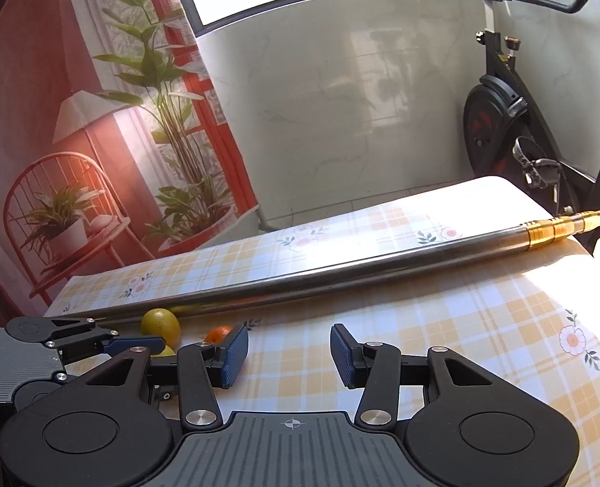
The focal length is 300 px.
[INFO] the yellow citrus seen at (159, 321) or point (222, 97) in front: The yellow citrus seen at (159, 321)
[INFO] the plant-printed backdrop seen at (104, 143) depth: 775 mm
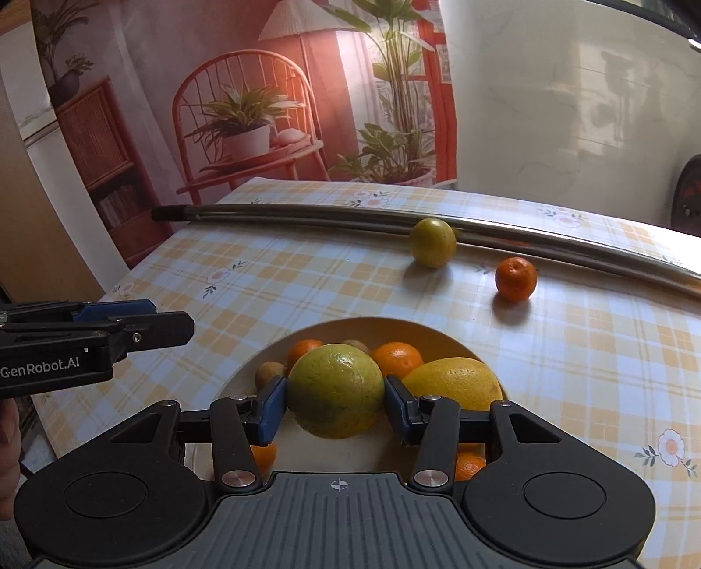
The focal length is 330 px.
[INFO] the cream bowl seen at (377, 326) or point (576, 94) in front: The cream bowl seen at (377, 326)
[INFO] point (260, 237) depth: 431 mm
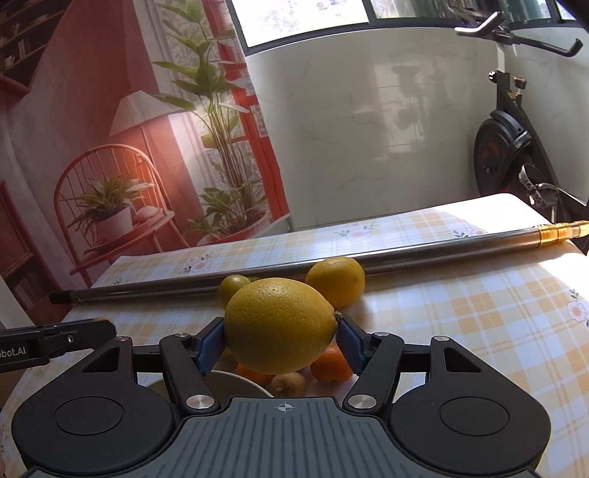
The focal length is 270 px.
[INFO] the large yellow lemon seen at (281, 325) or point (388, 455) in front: Point (388, 455)
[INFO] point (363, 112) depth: 1153 mm
